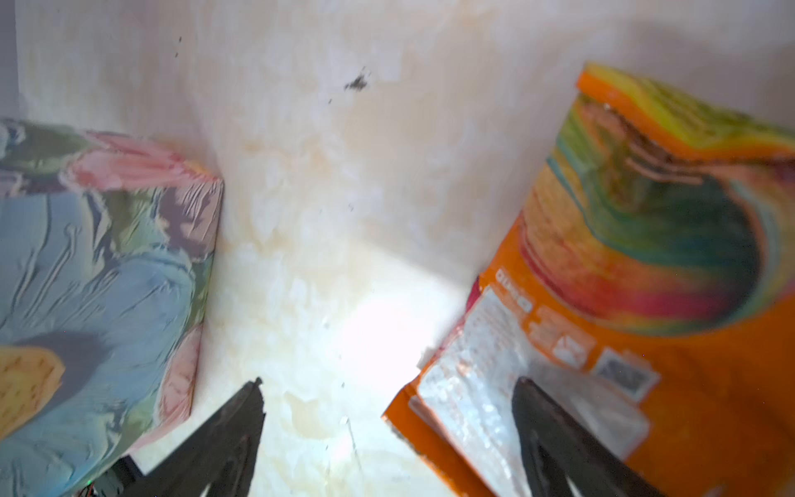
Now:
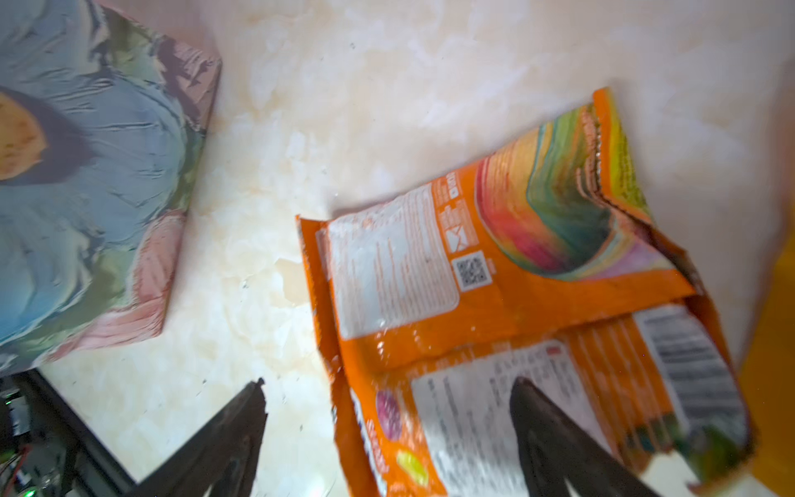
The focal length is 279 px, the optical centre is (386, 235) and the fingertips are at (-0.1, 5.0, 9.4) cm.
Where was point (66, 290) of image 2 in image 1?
[100, 454]
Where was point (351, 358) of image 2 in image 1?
out of view
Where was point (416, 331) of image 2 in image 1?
out of view
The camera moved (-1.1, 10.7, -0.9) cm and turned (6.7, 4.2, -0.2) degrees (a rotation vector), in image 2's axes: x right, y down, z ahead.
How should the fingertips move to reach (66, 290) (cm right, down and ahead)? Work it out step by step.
In image 1: (100, 454)
Lens distortion: small
Corrected for the turn = (100, 454) rotated by (-6.7, -4.2, 0.2) degrees = (15, 536)
Shift in y = 536 − 290 = 246 px
Pixels from centre = 536 − 235 = 301 px
Depth = (focal length × move down − pixels from centre × move ahead) / shift = (279 × 10.7 − 301 × (-0.9)) / 246 = (2985.3 − (-270.9)) / 246 = 3256.2 / 246 = 13.2 cm
Right of the camera = (x − centre x) × depth / focal length = (66 − 386) × 13.2 / 279 = -15.1 cm
Down from the camera = (y − centre y) × depth / focal length = (290 − 235) × 13.2 / 279 = 2.6 cm
Offset = (right, down, depth) − fingertips = (-15.1, 2.6, 13.2) − (-0.1, 5.0, 9.4) = (-15.0, -2.4, 3.8) cm
Between the fingers? no
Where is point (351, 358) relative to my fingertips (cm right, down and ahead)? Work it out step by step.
In image 1: out of view, so can't triangulate
Estimated depth ≈ 11.7 cm
Right of the camera ≈ -1.4 cm
Down from the camera ≈ 4.8 cm
Offset = (right, down, depth) − fingertips = (-1.4, 4.8, 11.7) − (-0.1, 5.0, 9.4) = (-1.3, -0.2, 2.3) cm
Between the fingers? no
